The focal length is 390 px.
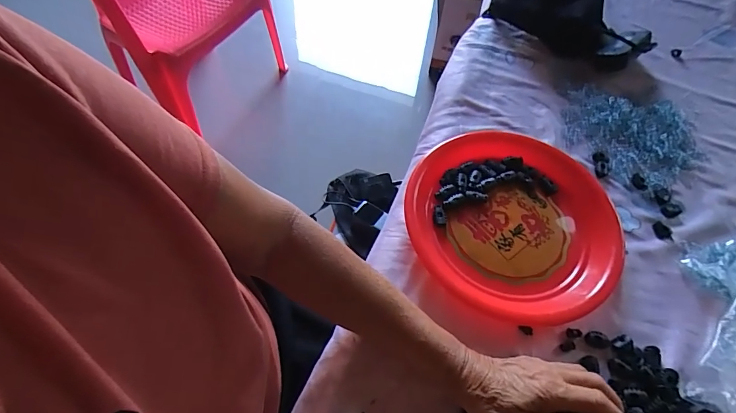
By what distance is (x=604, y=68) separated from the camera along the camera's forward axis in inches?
24.85

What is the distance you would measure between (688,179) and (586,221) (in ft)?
0.590

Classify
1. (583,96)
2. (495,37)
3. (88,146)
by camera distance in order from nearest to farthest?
(88,146), (583,96), (495,37)

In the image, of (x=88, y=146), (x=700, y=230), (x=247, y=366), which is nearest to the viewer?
(x=88, y=146)

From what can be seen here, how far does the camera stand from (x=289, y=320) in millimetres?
486

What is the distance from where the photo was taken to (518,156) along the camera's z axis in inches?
21.33

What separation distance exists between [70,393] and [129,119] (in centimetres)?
14.8

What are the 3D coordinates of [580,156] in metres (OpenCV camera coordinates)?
(0.302, -0.072, 0.560)

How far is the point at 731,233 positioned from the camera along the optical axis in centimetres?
48.9

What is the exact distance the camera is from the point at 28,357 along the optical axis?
172 millimetres

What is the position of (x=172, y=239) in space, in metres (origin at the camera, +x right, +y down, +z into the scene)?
(-0.117, 0.020, 0.236)

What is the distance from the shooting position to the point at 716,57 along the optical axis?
664mm

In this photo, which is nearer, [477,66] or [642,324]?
[642,324]

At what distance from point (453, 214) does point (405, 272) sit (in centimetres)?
9.9

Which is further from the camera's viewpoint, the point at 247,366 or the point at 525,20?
the point at 525,20

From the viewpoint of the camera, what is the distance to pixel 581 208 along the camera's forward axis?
1.660 ft

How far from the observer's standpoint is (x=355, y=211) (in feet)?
2.901

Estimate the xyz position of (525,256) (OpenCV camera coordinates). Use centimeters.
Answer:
(19.0, 6.1, 47.4)

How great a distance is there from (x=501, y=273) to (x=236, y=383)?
0.312m

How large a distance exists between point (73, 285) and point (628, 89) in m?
0.742

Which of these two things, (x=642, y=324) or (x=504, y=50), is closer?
(x=642, y=324)

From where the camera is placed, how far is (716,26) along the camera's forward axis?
0.705 meters

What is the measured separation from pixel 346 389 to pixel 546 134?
1.445ft
